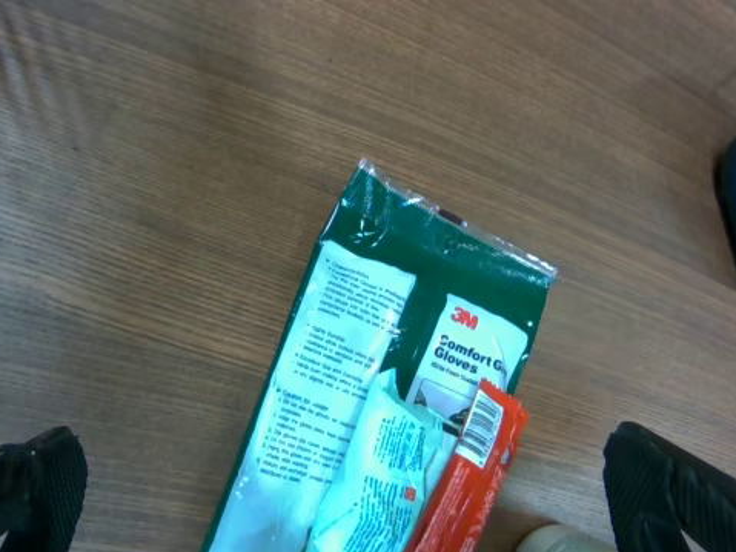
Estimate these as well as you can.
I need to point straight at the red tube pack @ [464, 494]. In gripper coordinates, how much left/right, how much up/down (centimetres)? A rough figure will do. Move 5 centimetres to the right and 11 centimetres down.
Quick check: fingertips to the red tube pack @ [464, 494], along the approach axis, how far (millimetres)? 83 millimetres in the pointing direction.
